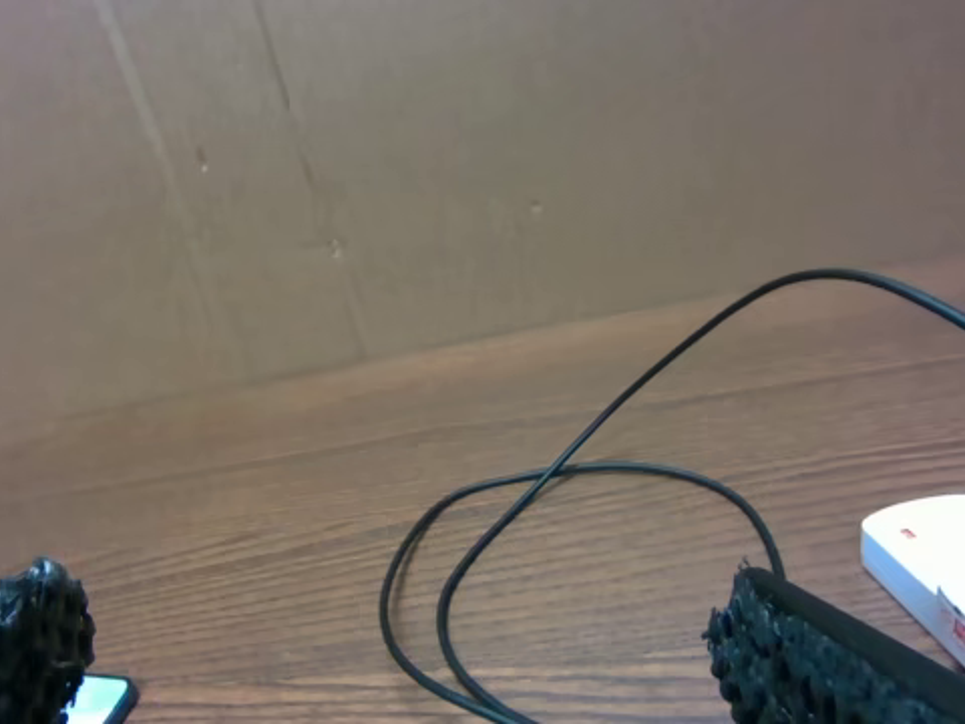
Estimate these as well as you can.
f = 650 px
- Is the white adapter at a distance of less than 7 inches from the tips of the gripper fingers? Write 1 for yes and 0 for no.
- 0
